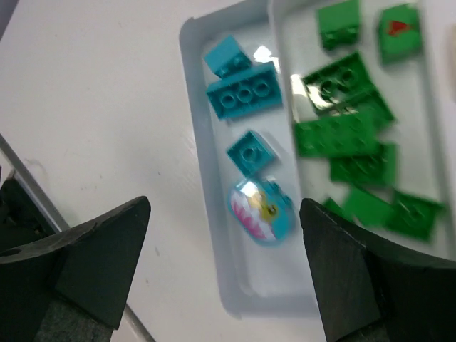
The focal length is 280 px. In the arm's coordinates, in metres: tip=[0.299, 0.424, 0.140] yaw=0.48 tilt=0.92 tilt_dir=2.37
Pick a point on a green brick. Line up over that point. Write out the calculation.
Green brick: at (339, 23)
Going straight down, the gripper lands at: (270, 189)
Gap right in the picture ≈ 0.054 m
Gap up in the picture ≈ 0.127 m
Picture right, in the arm's axes = (cos(yaw), sin(yaw)) = (cos(0.48), sin(0.48)) = (0.887, 0.462)
Picture up, in the arm's axes = (-sin(yaw), cos(yaw)) = (-0.462, 0.887)
Move = gap right × picture right + gap up × picture up = 0.054 × (0.887, 0.462) + 0.127 × (-0.462, 0.887) = (-0.011, 0.138) m
Goal = tip + move = (0.299, 0.424) + (-0.011, 0.138) = (0.288, 0.562) m
Length of the move = √((-0.011)² + 0.138²) = 0.138 m
Lined up before moving (within 0.02 m)? 0.138 ≥ 0.02, so no
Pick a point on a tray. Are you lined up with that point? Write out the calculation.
Tray: at (263, 281)
Going straight down, the gripper lands at: (270, 189)
Gap right in the picture ≈ -0.015 m
Gap up in the picture ≈ -0.092 m
Picture right, in the arm's axes = (cos(yaw), sin(yaw)) = (cos(0.48), sin(0.48)) = (0.887, 0.462)
Picture up, in the arm's axes = (-sin(yaw), cos(yaw)) = (-0.462, 0.887)
Move = gap right × picture right + gap up × picture up = -0.015 × (0.887, 0.462) + (-0.092) × (-0.462, 0.887) = (0.029, -0.089) m
Goal = tip + move = (0.299, 0.424) + (0.029, -0.089) = (0.328, 0.335) m
Length of the move = √(0.029² + (-0.089)²) = 0.094 m
Lined up (within 0.02 m)? 0.094 ≥ 0.02, so no
